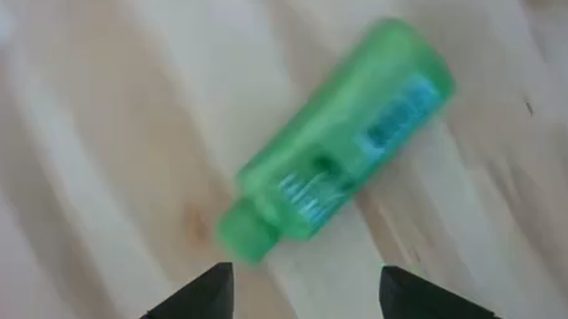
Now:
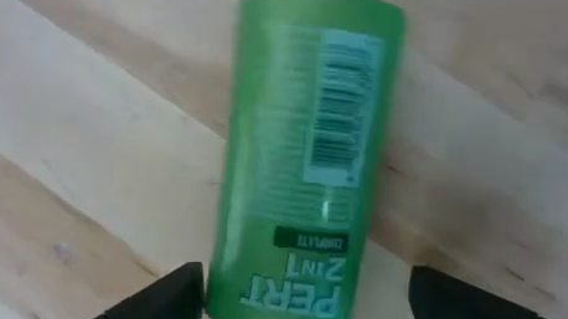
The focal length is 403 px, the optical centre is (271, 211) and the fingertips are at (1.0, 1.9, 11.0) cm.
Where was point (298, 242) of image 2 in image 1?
[331, 170]
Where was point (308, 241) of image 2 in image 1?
[335, 173]
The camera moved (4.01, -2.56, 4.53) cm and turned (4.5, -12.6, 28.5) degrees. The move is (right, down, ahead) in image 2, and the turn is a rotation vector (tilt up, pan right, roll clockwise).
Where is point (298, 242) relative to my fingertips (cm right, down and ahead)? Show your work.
In image 1: (331, 170)
Lens distortion: small
Corrected for the turn = (331, 170) rotated by (-4.5, 12.6, -28.5) degrees = (401, 152)
Shift in x = 401 - 298 = 103 px
Pixels from centre = 401 - 271 = 130 px
Depth = (focal length * move right - pixels from centre * move ahead) / shift = (403 * 4.01 - 130 * 4.53) / 103 = (1616.03 - 588.9) / 103 = 1027.13 / 103 = 10.0 cm
Right of the camera = (x - centre x) * depth / focal length = (298 - 271) * 10.0 / 403 = 0.7 cm
Down from the camera = (y - centre y) * depth / focal length = (242 - 211) * 10.0 / 403 = 0.8 cm
From the fingertips = (right, down, depth) - fingertips = (0.7, 0.8, 10.0) - (1.0, 1.9, 11.0) = (-0.3, -1.1, -1.0) cm
Between the fingers? maybe
